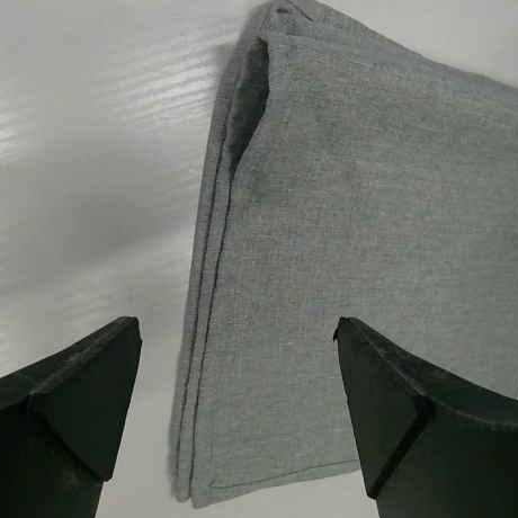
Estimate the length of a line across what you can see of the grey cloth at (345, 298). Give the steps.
Actual size ≈ 26.0 cm
Edge pixels: (276, 484), (434, 62)
Apparent size = √((434 - 276)² + (484 - 62)²) = 451 px
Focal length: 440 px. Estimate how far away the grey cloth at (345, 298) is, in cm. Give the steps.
Distance from the camera = focal length · actual size / apparent size = 440 · 26.0 / 451 = 25.4 cm
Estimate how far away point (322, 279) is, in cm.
24.1
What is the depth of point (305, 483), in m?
0.290
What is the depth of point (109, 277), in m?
0.195
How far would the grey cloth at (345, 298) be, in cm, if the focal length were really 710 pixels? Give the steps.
Distance from the camera = focal length · actual size / apparent size = 710 · 26.0 / 451 = 40.9 cm
